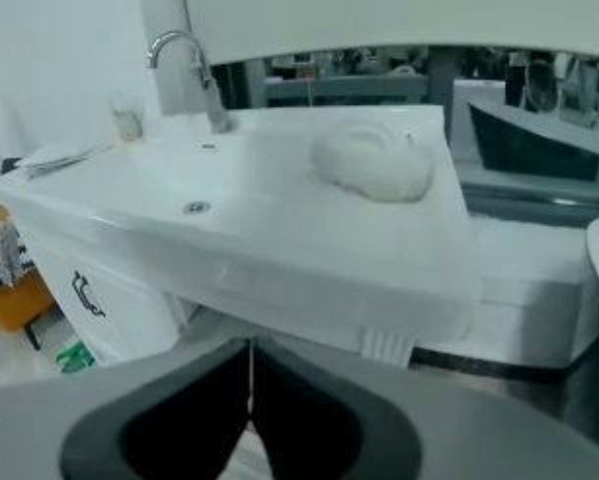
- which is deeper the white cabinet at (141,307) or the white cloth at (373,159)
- The white cabinet
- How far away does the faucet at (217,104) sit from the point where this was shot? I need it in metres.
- 0.583 m
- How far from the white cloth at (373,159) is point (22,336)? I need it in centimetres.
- 152.3 cm
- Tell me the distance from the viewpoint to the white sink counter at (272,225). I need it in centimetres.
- 33.1 cm
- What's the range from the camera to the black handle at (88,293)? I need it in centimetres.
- 54.8 cm
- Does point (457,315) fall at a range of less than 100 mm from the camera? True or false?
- False
